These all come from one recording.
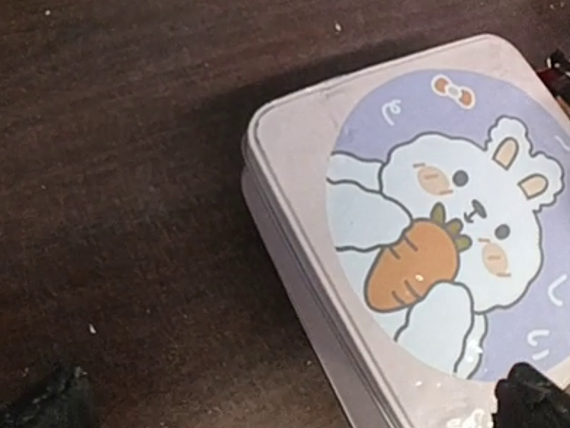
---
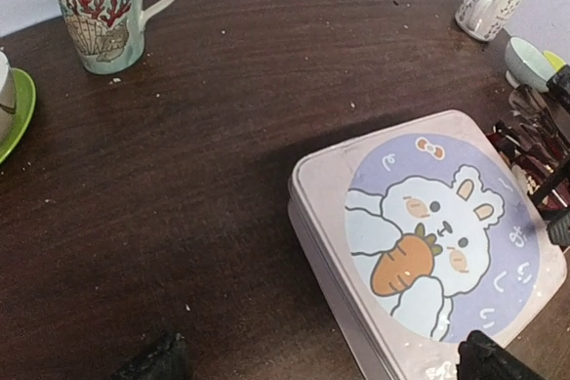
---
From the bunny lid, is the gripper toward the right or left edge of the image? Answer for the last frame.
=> Left.
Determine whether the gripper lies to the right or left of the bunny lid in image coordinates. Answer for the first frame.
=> Left.
